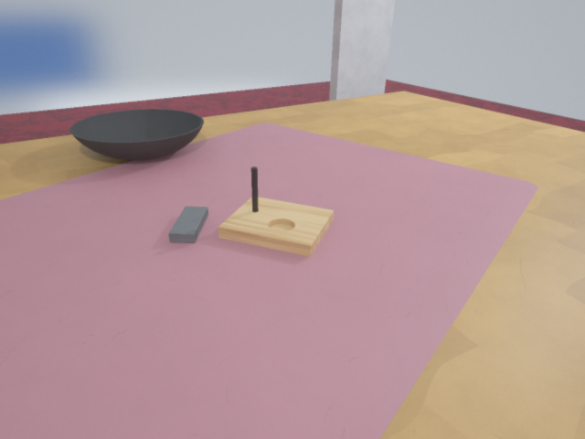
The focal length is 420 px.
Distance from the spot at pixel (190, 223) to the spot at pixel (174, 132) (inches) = 11.0 in
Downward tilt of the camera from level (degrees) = 28°
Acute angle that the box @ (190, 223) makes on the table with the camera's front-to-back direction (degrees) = 2°
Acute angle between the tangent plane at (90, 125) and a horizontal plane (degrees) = 57°
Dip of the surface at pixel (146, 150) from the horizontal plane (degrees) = 49°
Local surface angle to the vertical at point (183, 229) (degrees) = 89°
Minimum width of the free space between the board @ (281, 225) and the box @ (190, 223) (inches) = 0.7 in
